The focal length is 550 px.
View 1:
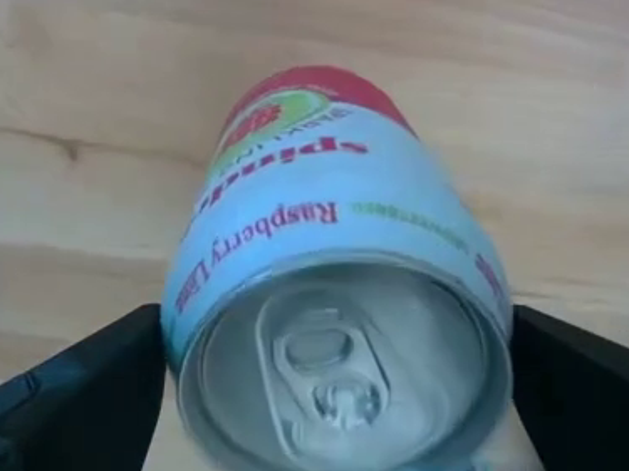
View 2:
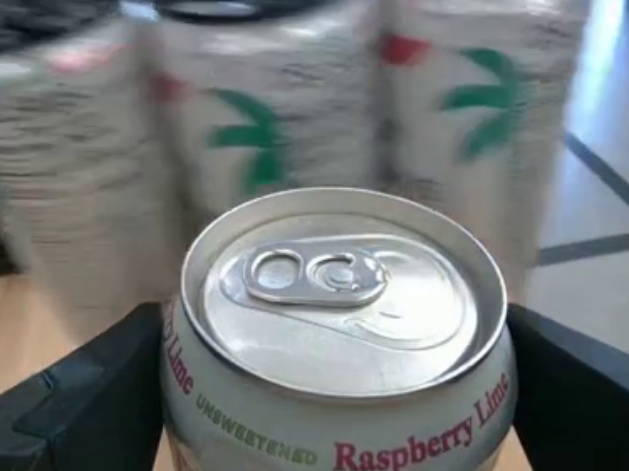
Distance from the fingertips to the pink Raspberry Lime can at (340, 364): 30 mm.
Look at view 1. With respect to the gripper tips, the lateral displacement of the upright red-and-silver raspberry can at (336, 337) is 4 mm left.
